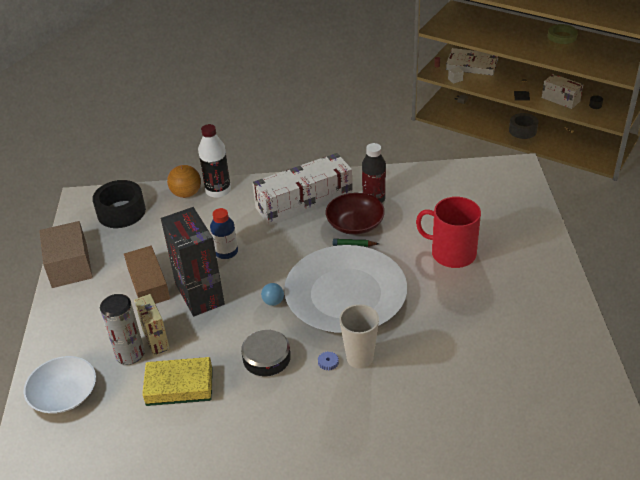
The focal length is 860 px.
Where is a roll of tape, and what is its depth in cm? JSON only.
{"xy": [121, 212], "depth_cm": 177.7}
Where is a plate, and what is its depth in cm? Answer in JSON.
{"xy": [344, 285], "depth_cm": 164.1}
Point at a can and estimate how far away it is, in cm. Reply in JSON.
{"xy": [122, 328], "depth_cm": 145.8}
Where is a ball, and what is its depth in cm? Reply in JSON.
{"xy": [272, 294], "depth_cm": 158.7}
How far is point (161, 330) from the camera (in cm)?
150.7
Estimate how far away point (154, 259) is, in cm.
166.2
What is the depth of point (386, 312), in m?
1.57
